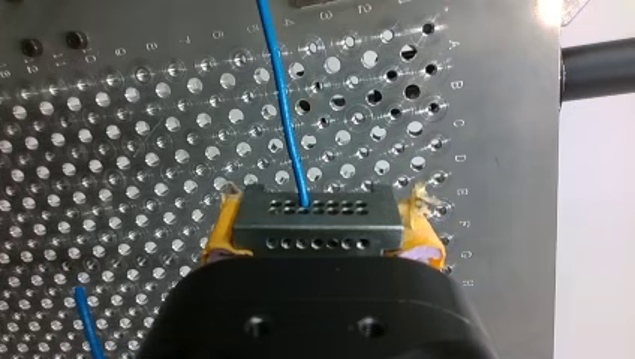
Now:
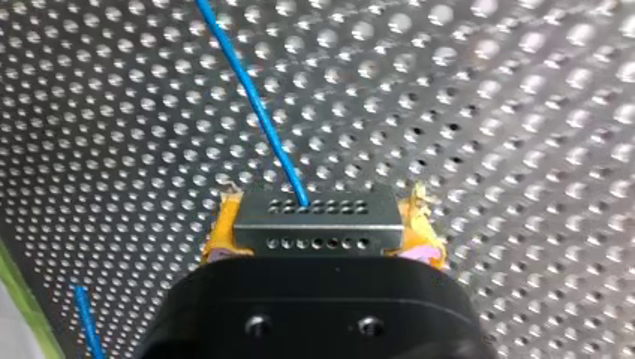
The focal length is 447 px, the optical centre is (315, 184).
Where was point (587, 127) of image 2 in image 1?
out of view
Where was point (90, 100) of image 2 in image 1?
out of view
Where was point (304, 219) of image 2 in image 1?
moved
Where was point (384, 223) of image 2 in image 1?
moved
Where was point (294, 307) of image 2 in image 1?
on the gripper
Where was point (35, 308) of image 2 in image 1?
out of view
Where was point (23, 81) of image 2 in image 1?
out of view
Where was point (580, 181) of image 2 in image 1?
out of view
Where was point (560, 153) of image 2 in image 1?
out of view
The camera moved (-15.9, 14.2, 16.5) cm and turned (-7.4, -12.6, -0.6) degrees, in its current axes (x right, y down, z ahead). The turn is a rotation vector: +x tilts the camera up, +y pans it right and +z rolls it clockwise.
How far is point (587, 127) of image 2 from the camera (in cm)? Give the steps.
Same point in image 1: out of view, so can't triangulate
Depth ≈ 22.0 cm
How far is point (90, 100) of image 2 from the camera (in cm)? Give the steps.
Same point in image 1: out of view, so can't triangulate
Depth ≈ 33.0 cm
